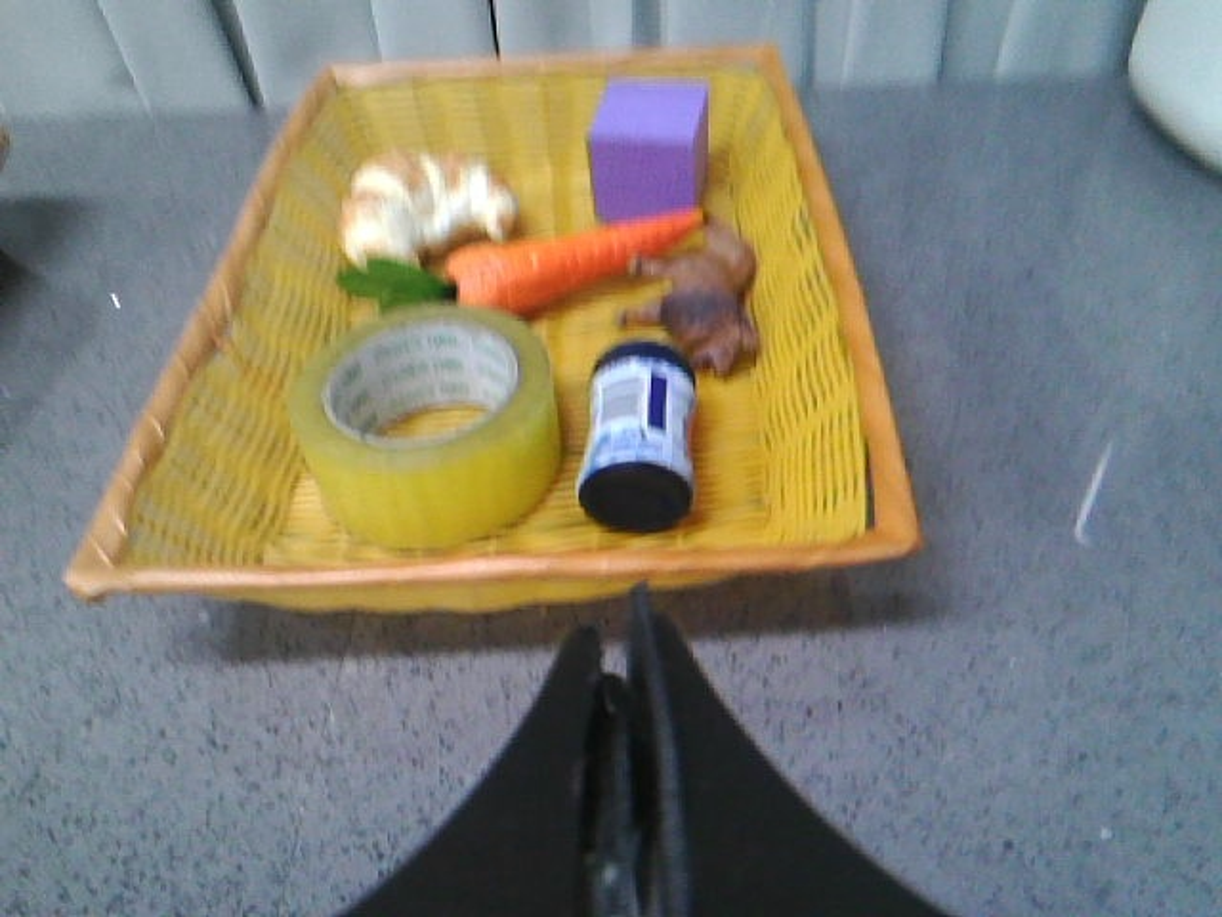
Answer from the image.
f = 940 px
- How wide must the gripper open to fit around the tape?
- 102 millimetres
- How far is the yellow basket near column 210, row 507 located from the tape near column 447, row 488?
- 97 millimetres
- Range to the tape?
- 365 millimetres
